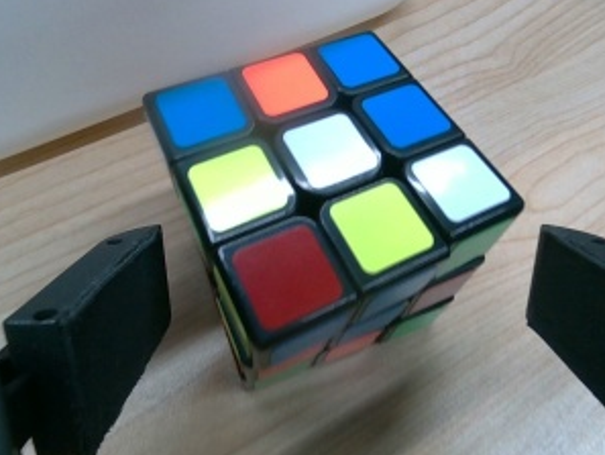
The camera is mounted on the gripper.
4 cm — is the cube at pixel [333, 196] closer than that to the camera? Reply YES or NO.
NO
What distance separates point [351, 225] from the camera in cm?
Roughly 7.7 cm from the viewpoint.
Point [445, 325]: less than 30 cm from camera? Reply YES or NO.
YES
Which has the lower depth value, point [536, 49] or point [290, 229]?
point [290, 229]
